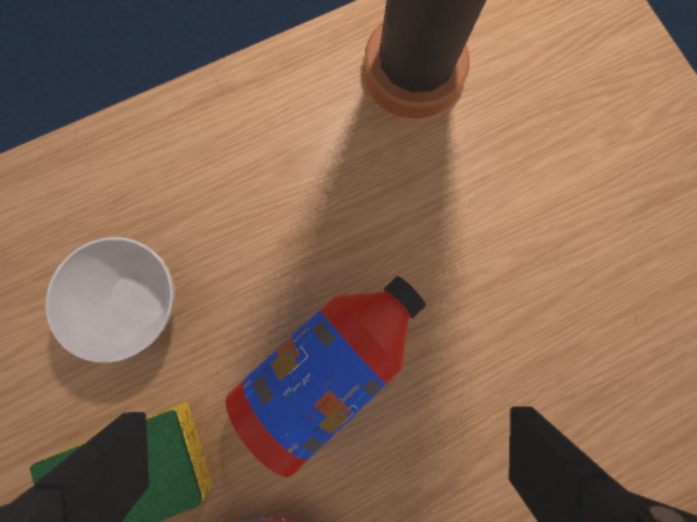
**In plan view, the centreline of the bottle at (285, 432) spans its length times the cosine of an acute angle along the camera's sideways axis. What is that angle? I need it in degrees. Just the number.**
43

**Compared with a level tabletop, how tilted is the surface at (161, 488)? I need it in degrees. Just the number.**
0

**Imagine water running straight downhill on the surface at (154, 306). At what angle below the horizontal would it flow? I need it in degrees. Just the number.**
1

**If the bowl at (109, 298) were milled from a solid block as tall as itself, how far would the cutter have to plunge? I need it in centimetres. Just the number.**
4

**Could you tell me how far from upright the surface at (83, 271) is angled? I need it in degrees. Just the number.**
27

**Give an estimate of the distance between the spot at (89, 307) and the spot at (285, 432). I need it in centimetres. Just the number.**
18

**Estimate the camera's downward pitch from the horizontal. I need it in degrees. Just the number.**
82

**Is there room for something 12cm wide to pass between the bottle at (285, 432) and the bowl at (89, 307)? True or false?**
false

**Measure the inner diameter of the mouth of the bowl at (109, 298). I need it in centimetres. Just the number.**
8

